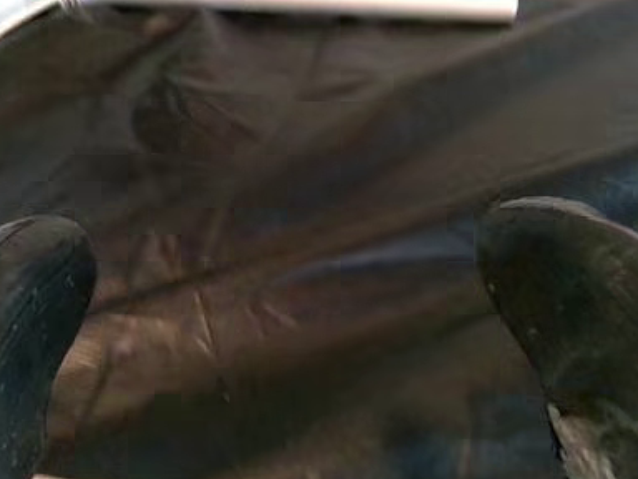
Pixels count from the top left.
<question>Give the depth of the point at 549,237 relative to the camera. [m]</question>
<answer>0.087 m.</answer>
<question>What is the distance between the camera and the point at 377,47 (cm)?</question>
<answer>47.8 cm.</answer>
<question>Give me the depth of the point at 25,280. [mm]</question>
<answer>74 mm.</answer>
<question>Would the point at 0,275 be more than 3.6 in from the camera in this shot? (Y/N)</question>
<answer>N.</answer>
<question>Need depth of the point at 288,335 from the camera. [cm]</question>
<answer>23.5 cm.</answer>
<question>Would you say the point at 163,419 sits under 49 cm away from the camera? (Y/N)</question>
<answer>Y.</answer>
